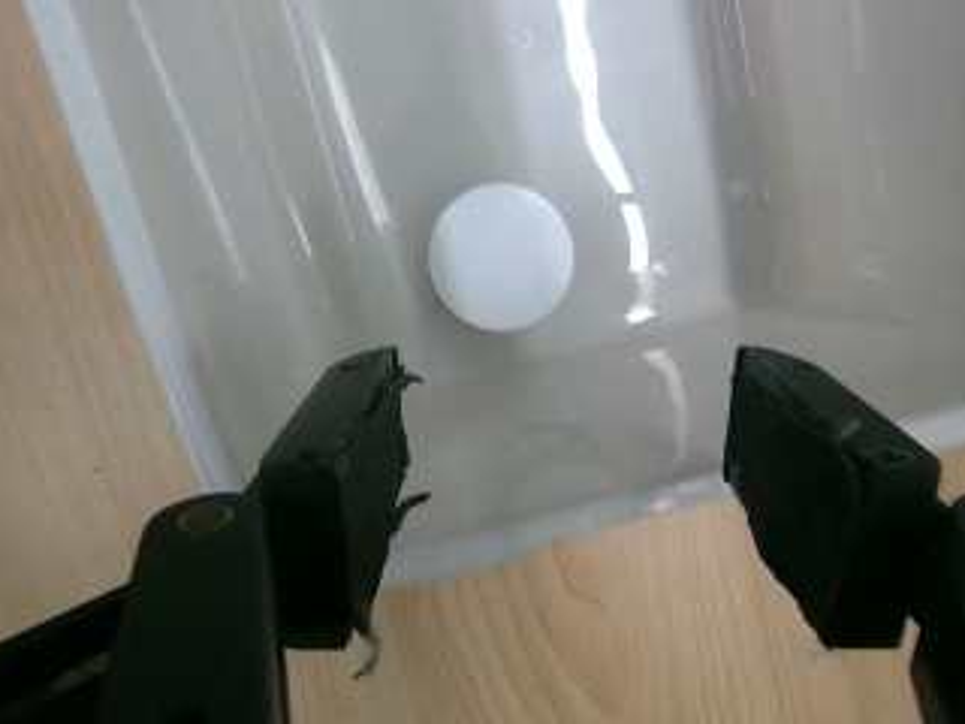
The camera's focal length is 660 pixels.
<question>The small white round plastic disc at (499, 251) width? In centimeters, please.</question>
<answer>3.9</answer>
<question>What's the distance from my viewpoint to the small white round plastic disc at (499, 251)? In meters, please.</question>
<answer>0.182</answer>
